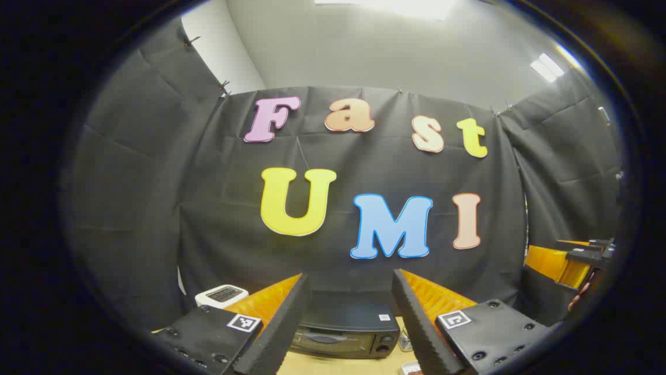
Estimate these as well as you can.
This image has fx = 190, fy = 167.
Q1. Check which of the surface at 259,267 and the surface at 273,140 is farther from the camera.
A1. surface at 273,140

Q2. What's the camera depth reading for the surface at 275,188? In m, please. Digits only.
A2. 0.824

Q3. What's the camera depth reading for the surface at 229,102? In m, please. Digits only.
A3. 1.013

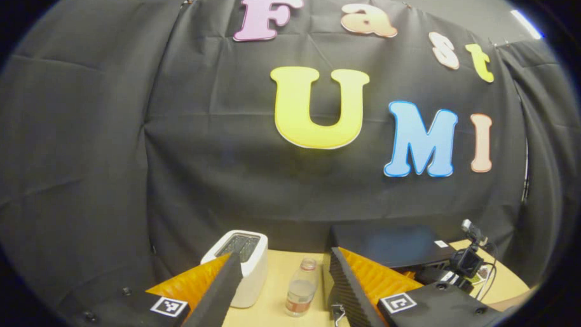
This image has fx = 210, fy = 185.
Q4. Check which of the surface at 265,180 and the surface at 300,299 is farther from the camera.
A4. surface at 265,180

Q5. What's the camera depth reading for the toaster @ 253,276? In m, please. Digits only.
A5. 0.409

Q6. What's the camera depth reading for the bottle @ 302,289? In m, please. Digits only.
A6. 0.363

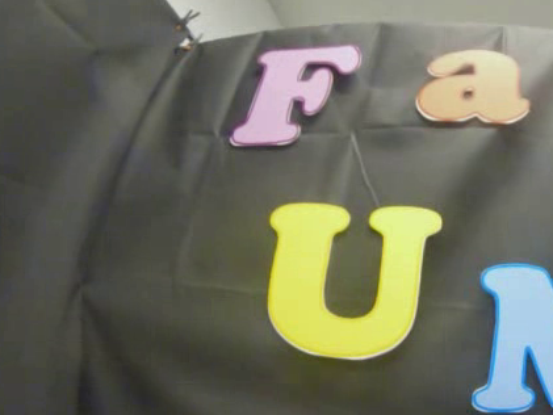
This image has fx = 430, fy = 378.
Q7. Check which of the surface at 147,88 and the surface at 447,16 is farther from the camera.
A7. surface at 447,16

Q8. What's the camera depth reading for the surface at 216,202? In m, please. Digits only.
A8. 0.991

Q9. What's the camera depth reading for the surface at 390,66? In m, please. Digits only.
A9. 0.969

